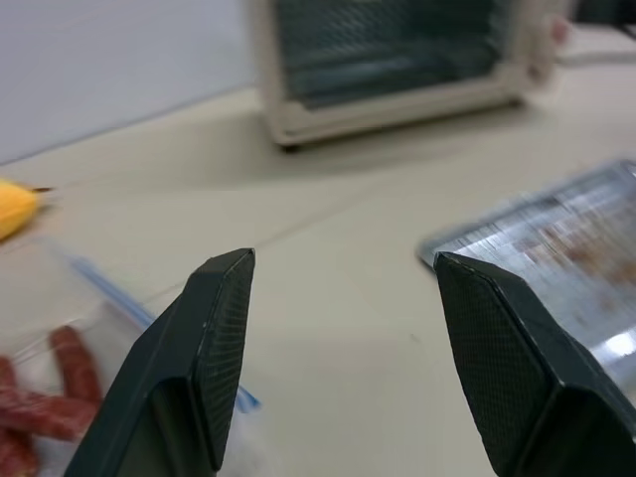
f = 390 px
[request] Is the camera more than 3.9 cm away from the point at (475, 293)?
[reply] yes
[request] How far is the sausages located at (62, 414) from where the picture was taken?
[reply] The camera depth at the sausages located at (62, 414) is 19.4 cm.
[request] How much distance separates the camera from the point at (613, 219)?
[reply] The point at (613, 219) lies at roughly 28.2 cm from the camera.
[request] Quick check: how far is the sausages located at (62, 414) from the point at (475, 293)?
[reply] The sausages located at (62, 414) and the point at (475, 293) are 21.1 cm apart.
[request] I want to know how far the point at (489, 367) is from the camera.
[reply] The camera depth at the point at (489, 367) is 7.4 cm.
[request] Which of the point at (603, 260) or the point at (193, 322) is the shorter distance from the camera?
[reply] The nearer to the camera, of the point at (603, 260) and the point at (193, 322), is the point at (193, 322).
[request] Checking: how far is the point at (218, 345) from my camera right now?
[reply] The point at (218, 345) appears at a camera distance of 7.0 cm.
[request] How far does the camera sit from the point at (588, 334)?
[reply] From the lens, the point at (588, 334) is about 20.4 cm away.
